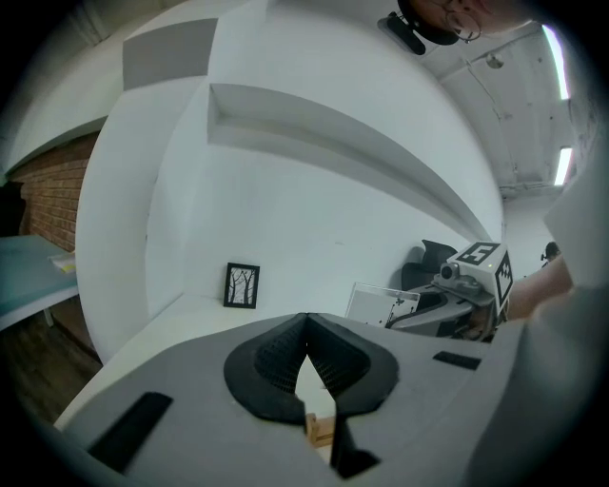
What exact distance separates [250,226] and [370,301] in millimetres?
447

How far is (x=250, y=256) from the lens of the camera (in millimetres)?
484

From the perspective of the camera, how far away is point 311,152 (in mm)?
522

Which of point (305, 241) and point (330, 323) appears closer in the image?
point (330, 323)

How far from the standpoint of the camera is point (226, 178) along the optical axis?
1.463 feet

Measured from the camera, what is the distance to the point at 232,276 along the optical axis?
44.8 cm

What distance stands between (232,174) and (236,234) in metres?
0.216

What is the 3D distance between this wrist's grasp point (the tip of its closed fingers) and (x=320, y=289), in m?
0.476

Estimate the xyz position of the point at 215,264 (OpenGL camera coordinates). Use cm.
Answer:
(-31.5, -8.0, -45.0)

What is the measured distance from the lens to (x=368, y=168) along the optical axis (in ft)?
1.969

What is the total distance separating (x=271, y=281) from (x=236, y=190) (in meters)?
0.348

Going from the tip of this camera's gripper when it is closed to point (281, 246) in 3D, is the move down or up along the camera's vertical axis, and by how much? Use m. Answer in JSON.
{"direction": "up", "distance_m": 0.037}

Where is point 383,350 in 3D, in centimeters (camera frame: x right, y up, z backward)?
(3.3, -4.7, -4.9)

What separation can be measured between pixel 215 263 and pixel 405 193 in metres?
0.962

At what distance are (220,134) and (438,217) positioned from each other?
4.353 ft

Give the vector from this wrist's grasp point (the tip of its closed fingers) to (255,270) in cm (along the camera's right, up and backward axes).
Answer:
(-18.3, -4.6, -37.0)

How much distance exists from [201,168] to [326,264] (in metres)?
0.600

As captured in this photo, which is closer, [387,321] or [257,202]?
[387,321]

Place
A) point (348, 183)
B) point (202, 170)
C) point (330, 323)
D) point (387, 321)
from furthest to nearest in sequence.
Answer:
point (348, 183) → point (202, 170) → point (387, 321) → point (330, 323)

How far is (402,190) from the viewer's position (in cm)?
66.7

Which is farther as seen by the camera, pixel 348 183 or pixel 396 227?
pixel 396 227

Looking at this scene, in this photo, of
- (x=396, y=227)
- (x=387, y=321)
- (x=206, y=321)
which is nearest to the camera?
(x=387, y=321)

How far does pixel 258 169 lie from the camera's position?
47.4 cm

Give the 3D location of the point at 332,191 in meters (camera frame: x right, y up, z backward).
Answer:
(0.109, 0.205, -0.556)

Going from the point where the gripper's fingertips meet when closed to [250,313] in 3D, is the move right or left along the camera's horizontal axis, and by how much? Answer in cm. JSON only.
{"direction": "left", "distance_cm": 19.1}

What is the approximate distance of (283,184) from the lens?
502 millimetres

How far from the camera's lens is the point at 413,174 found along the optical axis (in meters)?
0.627
